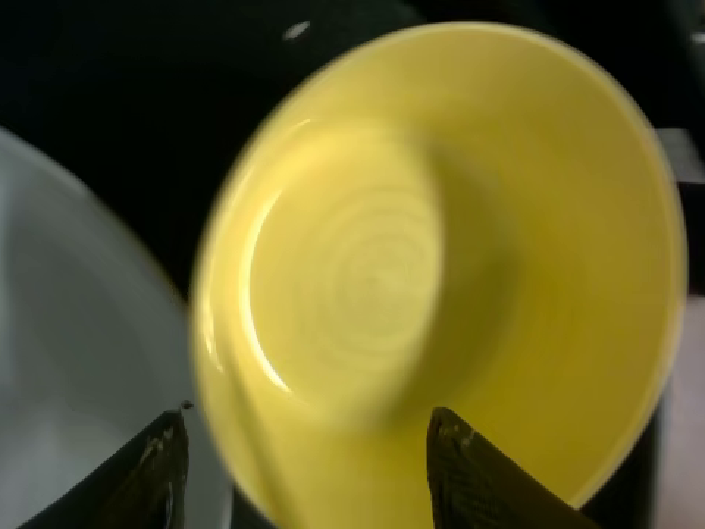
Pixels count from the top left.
What's the straight distance from the spot at (319,125) over to the spot at (483,232)? Answer in centimetres.
Approx. 6.3 centimeters.
how far is it the spot at (638,331) to the spot at (285,291)
Answer in centimetres.
Approx. 9.3 centimeters.
Depth estimate for the spot at (570,394), please. Answer in centimetres.
Approx. 13.5 centimeters.
